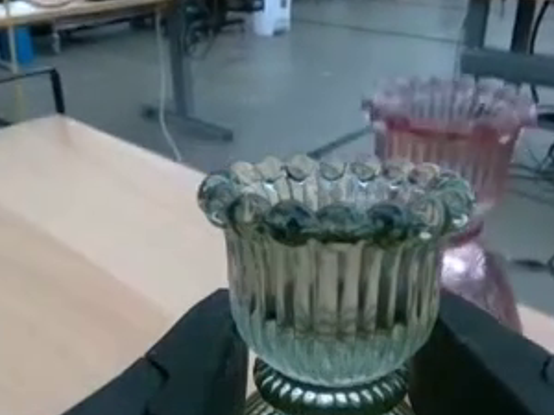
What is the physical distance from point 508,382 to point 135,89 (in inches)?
155.08

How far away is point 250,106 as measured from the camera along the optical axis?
350.1 cm

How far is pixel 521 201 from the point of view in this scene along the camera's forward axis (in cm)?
243.3

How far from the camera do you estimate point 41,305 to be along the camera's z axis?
21.8 cm

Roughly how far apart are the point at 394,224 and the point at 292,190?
20 mm

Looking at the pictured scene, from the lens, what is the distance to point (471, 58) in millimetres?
2458

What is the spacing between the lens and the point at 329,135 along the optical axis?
309.6cm

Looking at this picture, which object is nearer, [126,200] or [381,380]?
[381,380]

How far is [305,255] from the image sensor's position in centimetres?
7.4

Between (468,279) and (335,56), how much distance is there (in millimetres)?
4442

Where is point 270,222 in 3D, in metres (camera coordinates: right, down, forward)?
(-0.001, 0.002, 0.075)

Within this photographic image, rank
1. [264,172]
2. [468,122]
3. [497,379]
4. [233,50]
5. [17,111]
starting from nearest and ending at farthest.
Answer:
1. [497,379]
2. [264,172]
3. [468,122]
4. [17,111]
5. [233,50]

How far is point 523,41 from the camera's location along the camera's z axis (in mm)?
2745

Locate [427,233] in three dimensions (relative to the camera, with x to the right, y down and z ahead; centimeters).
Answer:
(1.9, 0.3, 7.6)

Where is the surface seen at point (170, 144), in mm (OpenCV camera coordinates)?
(-537, -316, 2980)

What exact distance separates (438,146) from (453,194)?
0.048 metres

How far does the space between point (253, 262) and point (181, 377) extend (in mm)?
18

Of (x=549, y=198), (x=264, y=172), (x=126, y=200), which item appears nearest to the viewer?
(x=264, y=172)

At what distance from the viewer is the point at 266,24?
496.3 cm

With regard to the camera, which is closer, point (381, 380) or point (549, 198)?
point (381, 380)

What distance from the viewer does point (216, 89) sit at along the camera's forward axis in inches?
149.02

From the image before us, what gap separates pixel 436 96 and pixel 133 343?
127 millimetres

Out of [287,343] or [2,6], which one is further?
[2,6]
